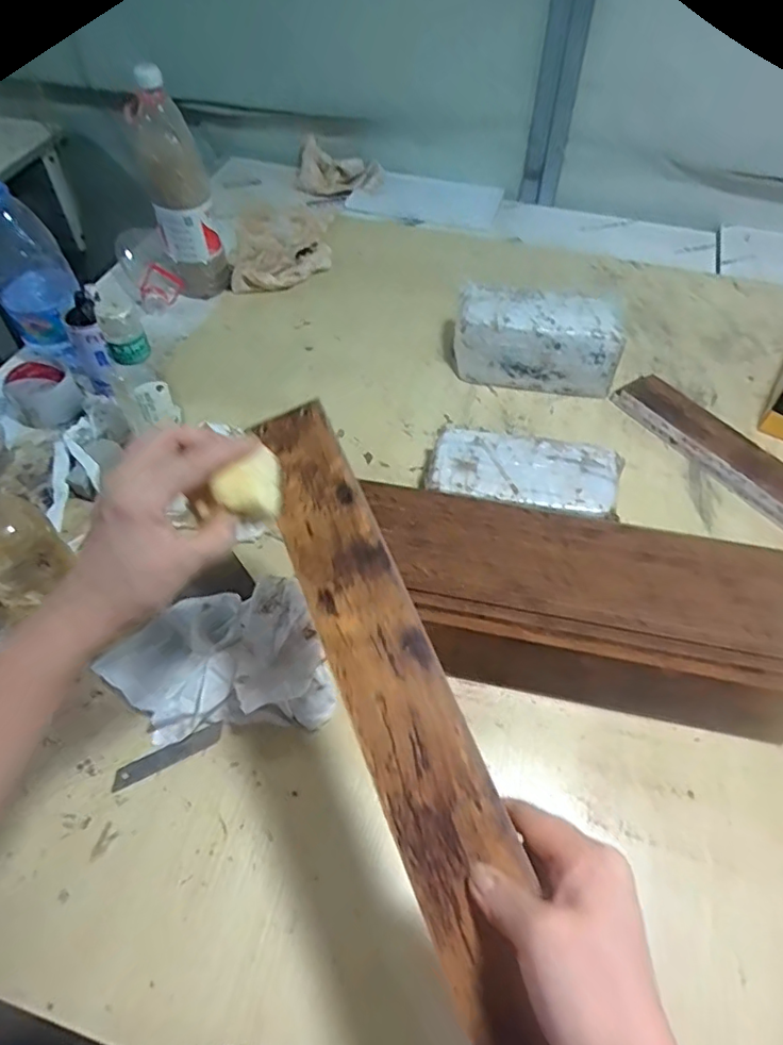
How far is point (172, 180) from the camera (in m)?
0.796
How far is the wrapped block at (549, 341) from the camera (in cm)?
82.5
